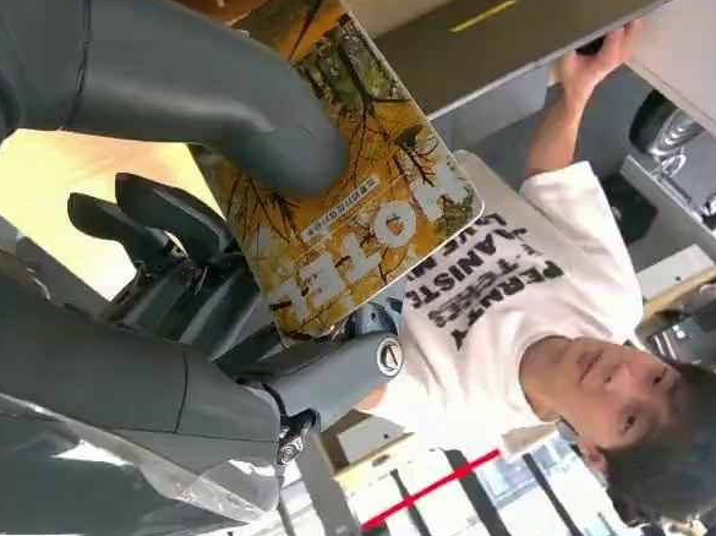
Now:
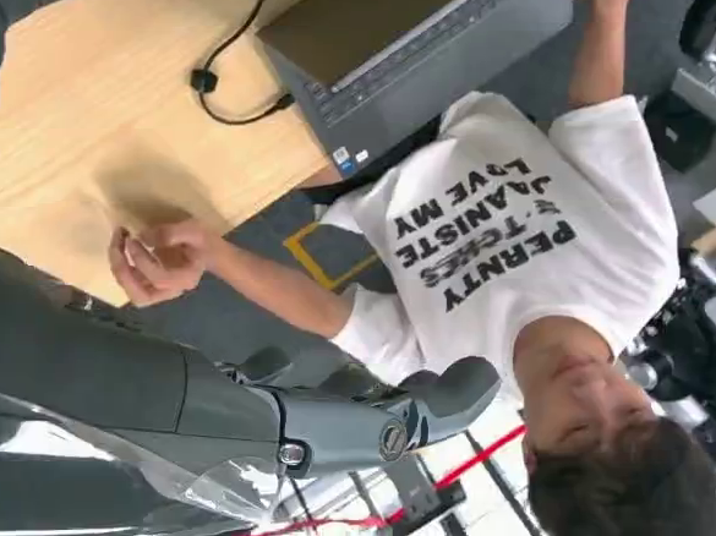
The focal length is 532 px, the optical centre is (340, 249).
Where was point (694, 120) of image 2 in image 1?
[636, 202]
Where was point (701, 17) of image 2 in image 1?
[647, 118]
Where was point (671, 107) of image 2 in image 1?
[618, 187]
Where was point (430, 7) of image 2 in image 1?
[449, 95]
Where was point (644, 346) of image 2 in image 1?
hidden
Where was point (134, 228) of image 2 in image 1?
hidden
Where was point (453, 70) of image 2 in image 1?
[442, 133]
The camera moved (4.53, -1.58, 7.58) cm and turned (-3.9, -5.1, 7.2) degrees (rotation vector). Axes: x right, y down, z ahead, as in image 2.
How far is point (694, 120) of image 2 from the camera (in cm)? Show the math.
Match in image 1: (636, 202)
Lens distortion: small
Corrected for the turn = (636, 202) rotated by (3.9, 5.1, -7.2) degrees = (694, 119)
Shift in y = 119 - 120 = -1 px, too small to triangulate
Depth by eye ~ 260.3 cm
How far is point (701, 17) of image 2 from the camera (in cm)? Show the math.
Match in image 1: (647, 118)
Lens distortion: small
Corrected for the turn = (647, 118) rotated by (3.9, 5.1, -7.2) degrees = (698, 26)
Shift in y = 26 - 17 = 9 px, too small to triangulate
Depth by eye ~ 109.0 cm
